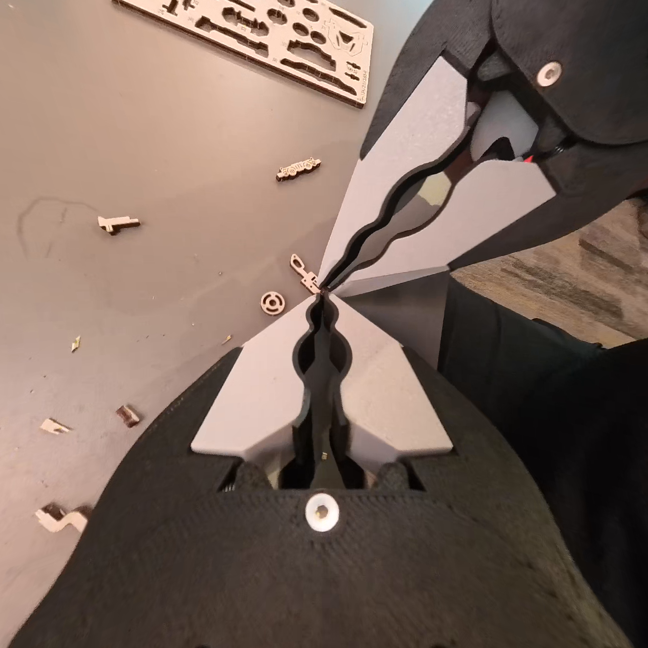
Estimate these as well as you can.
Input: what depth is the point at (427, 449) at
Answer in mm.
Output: Maybe 64 mm.
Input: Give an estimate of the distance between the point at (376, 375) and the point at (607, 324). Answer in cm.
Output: Best guess: 183.5 cm.
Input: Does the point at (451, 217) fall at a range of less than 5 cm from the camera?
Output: no
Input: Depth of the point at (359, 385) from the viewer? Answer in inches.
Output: The camera is 3.2 in from the point at (359, 385).
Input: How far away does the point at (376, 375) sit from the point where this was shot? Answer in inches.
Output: It's about 3.3 in away.
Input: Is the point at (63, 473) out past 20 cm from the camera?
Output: no
